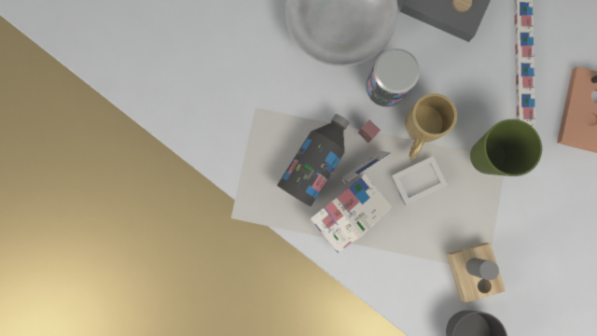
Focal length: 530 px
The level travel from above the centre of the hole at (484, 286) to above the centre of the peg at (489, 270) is 3.5 cm.
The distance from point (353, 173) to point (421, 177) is 12.2 cm.
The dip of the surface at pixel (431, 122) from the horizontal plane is 0°.
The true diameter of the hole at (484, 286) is 2.4 cm.
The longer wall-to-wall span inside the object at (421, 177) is 6.3 cm.
